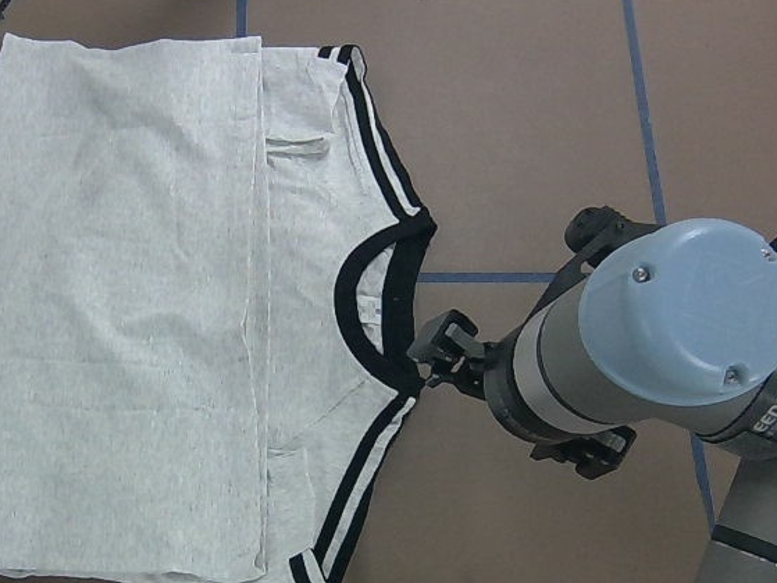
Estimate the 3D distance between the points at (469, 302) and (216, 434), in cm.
26.5
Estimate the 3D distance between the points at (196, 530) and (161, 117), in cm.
40.6
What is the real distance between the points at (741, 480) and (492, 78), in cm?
63.8
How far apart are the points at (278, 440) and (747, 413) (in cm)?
45.9
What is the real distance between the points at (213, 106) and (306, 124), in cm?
9.3
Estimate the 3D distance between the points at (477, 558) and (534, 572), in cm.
4.7
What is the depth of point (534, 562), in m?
0.810
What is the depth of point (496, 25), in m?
1.006
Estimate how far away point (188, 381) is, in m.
0.854
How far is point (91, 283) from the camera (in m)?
0.887
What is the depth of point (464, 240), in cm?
91.6
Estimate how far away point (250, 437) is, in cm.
82.9
